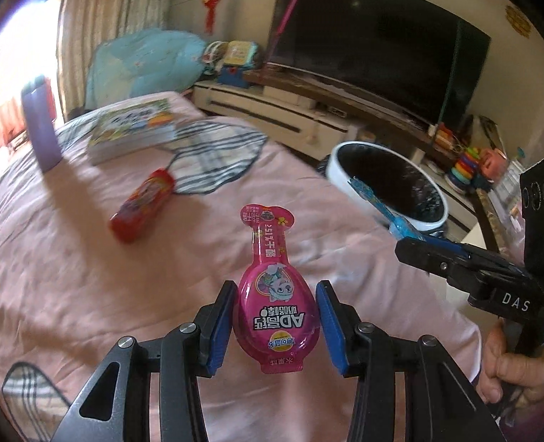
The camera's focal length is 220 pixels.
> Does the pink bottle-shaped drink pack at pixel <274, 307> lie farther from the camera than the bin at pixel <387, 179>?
no
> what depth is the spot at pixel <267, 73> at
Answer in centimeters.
110.3 cm
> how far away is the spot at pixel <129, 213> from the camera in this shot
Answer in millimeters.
181 mm
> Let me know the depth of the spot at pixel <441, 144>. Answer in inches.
29.6 in
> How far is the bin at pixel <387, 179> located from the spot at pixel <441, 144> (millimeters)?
760 mm
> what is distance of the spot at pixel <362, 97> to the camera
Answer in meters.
0.954 m
